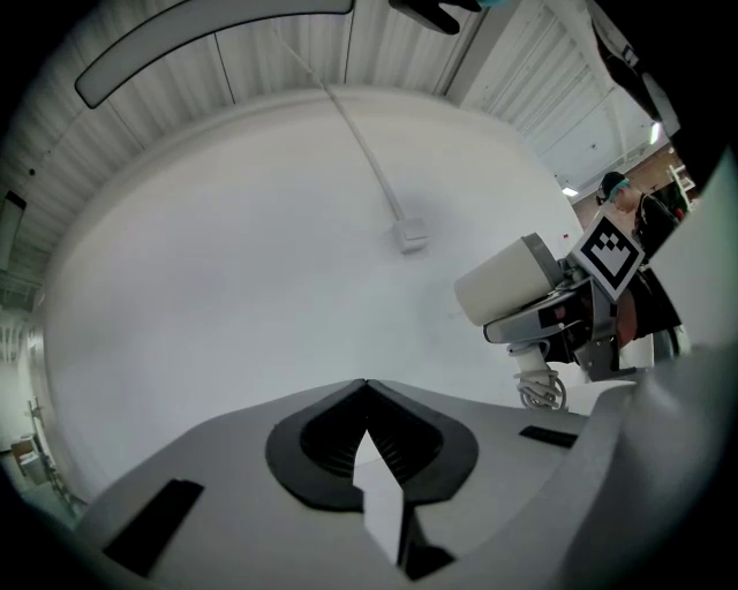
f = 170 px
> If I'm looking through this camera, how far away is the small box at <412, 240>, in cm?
About 45.8 centimeters.
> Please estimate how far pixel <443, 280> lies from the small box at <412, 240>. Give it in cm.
About 15.6 centimeters.
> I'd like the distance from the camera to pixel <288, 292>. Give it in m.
About 0.420 meters.
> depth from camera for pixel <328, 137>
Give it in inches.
About 21.6 inches.
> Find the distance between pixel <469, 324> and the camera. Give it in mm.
About 487 millimeters.
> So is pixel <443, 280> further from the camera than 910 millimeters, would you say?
No.
